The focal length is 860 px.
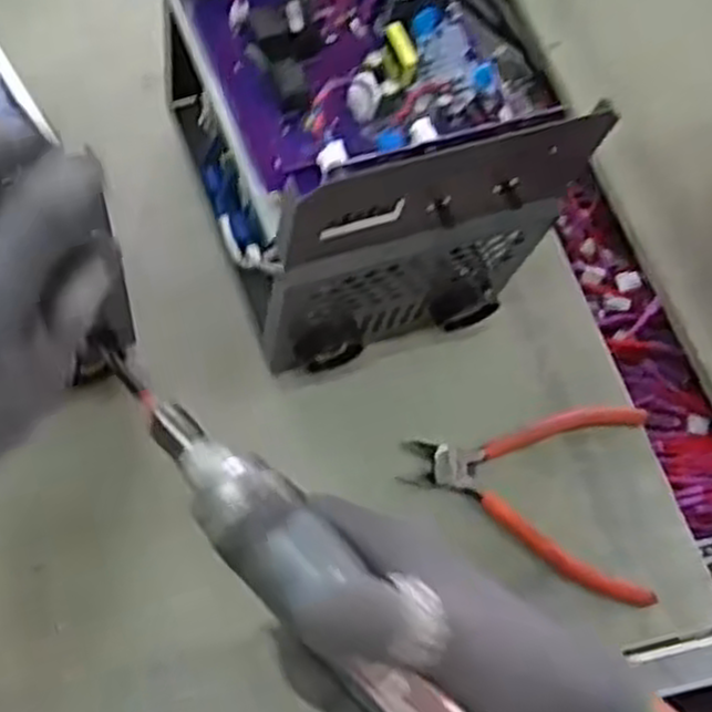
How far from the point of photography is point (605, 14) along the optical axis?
732mm

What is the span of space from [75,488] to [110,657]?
3.64 inches

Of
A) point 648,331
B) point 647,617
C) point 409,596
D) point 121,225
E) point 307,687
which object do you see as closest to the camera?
point 409,596

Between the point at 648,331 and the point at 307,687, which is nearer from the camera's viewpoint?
the point at 307,687

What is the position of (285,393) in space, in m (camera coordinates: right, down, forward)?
(-0.044, 0.022, 0.518)

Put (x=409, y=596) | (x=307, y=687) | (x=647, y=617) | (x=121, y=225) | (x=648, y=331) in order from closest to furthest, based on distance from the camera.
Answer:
(x=409, y=596) → (x=307, y=687) → (x=647, y=617) → (x=121, y=225) → (x=648, y=331)

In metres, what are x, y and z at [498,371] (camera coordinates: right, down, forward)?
(0.083, 0.009, 0.546)

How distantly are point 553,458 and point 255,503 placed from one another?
249mm

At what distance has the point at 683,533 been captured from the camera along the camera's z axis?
1.746 ft

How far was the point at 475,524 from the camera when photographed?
50.9 centimetres

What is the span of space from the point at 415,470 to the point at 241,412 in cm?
10.6

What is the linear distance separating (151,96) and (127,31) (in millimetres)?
65

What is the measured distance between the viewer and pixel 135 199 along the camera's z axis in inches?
22.37

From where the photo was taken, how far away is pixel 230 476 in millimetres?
345

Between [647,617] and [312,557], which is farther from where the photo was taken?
[647,617]

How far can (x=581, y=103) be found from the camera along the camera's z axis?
642 mm

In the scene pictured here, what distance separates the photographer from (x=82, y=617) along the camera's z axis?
0.46m

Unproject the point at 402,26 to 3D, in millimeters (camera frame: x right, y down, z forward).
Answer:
(21, -165, 435)

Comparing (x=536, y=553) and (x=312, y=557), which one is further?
(x=536, y=553)

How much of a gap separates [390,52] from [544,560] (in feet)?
0.94

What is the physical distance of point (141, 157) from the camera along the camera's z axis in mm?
580

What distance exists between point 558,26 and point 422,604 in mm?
487

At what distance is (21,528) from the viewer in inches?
17.97
